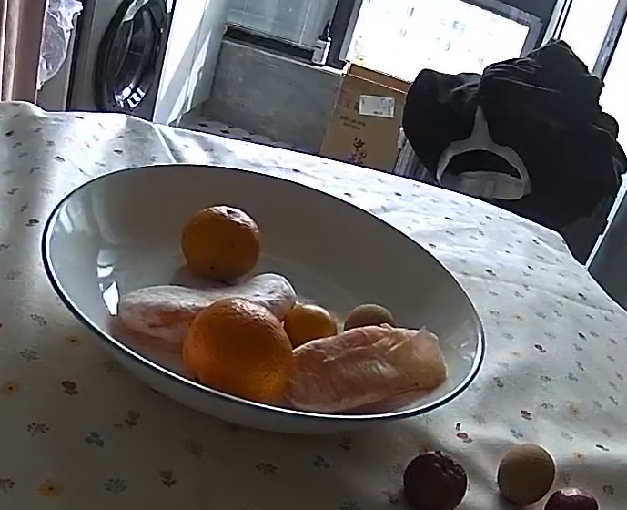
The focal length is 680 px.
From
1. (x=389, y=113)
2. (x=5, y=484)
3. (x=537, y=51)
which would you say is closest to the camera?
(x=5, y=484)

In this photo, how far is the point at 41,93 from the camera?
4.892 ft

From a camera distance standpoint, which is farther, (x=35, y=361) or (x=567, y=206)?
(x=567, y=206)

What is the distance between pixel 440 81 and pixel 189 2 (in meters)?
1.26

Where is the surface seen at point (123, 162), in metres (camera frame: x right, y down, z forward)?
(-0.129, -0.066, 0.453)

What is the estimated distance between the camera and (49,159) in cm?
39.8

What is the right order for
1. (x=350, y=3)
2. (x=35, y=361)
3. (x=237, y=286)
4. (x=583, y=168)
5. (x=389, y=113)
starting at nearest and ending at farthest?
(x=35, y=361) → (x=237, y=286) → (x=583, y=168) → (x=389, y=113) → (x=350, y=3)

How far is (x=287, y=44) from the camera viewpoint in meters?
2.85

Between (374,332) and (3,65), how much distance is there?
1102 mm

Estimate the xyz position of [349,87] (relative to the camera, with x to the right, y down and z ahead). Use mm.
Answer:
(144, -618, 2452)

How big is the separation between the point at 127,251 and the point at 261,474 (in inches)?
5.43

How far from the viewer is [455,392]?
260 mm

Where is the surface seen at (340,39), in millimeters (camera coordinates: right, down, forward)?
(134, -911, 2763)

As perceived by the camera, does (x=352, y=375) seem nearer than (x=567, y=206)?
Yes

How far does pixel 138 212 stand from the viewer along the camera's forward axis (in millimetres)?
340

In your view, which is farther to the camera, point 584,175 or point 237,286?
point 584,175

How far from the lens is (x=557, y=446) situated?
314mm

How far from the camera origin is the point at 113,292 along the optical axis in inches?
11.67

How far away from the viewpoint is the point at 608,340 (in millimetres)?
446

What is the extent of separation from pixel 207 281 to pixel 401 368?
112 millimetres

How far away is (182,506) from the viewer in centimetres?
21.6

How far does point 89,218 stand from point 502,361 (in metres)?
0.23

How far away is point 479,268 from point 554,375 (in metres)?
0.11
